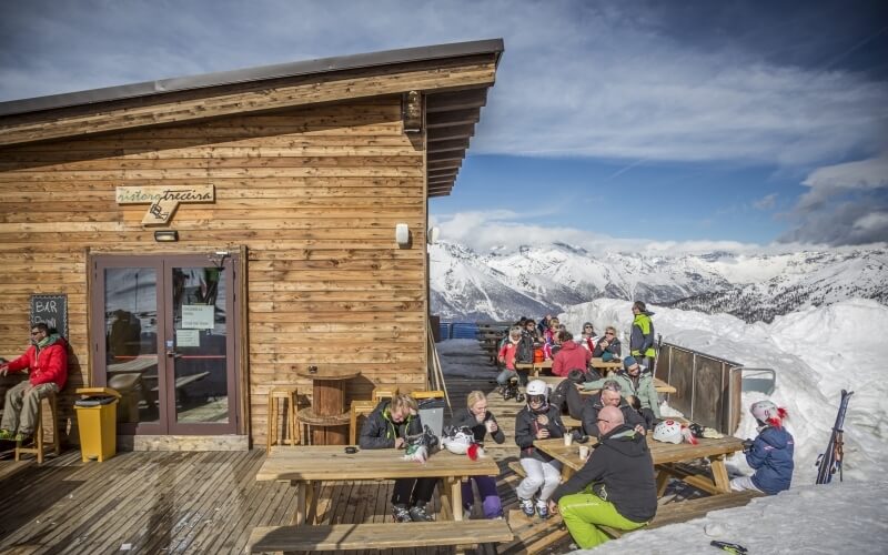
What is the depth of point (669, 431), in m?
5.836
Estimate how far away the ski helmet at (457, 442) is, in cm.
521.9
